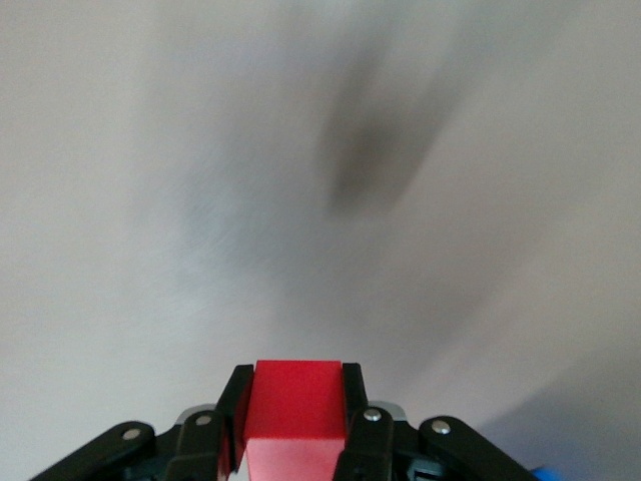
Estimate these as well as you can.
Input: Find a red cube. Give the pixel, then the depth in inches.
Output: <295, 402>, 5.4 inches
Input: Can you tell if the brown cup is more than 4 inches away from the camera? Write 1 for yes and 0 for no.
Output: I don't see any brown cup in this image.
